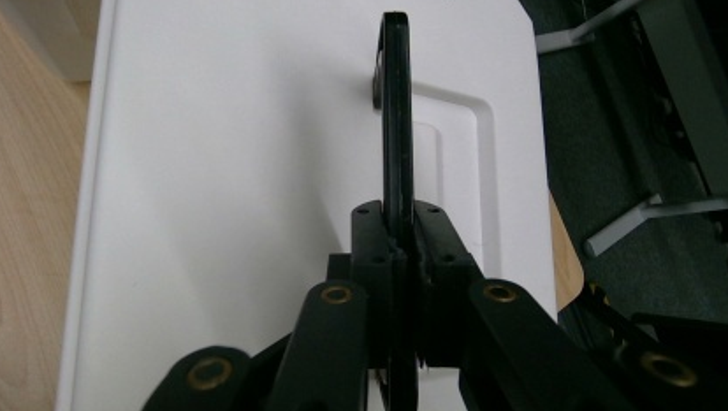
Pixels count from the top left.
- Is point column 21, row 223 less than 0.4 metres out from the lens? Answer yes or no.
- Yes.
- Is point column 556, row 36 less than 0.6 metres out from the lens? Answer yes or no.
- No.
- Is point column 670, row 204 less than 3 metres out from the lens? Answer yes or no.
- Yes.
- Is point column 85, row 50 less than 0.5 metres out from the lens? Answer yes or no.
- Yes.
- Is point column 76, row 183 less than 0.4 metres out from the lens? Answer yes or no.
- Yes.
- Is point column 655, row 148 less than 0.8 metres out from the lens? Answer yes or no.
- No.
